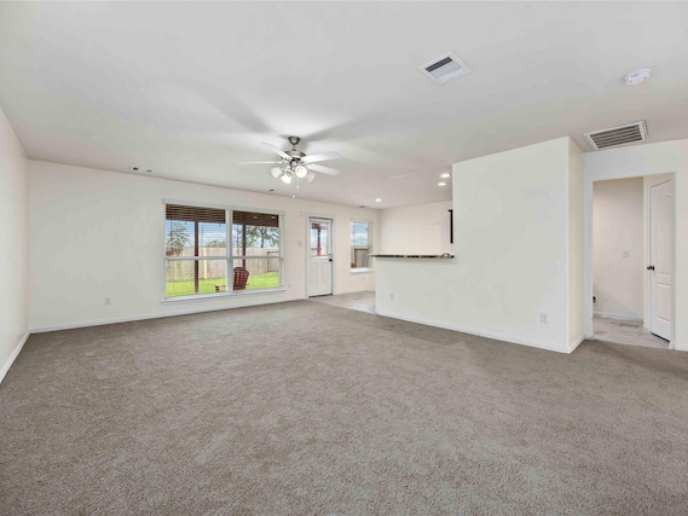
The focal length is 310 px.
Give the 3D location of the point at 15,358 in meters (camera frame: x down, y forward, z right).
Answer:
(1.05, 3.26, -3.42)

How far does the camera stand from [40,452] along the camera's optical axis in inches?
68.8

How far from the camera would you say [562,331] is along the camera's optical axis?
3.35m

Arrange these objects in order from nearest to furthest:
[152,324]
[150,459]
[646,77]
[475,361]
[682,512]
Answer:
[682,512] → [150,459] → [646,77] → [475,361] → [152,324]

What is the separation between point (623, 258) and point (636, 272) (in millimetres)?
291

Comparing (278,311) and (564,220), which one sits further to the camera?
(278,311)

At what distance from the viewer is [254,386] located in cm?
258

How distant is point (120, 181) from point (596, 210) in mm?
8079

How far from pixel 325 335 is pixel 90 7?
11.8ft

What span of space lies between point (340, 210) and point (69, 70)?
623 centimetres

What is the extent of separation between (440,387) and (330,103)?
101 inches

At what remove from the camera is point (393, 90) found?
2.42 metres

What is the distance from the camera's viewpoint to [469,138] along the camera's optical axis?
11.2 feet

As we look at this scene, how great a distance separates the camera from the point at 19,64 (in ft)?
7.06

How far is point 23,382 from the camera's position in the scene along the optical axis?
8.79 feet

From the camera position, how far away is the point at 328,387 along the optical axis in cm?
254

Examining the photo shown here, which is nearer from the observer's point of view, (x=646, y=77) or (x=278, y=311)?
(x=646, y=77)

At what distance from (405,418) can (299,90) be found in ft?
8.34

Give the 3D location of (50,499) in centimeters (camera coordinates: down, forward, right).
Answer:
(109, 140, -132)

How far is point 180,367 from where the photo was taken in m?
3.01

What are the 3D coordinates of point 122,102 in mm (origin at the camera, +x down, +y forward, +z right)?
(-1326, 2648, -1880)

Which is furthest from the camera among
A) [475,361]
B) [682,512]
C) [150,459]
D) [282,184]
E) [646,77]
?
[282,184]

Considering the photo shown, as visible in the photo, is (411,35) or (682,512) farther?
(411,35)
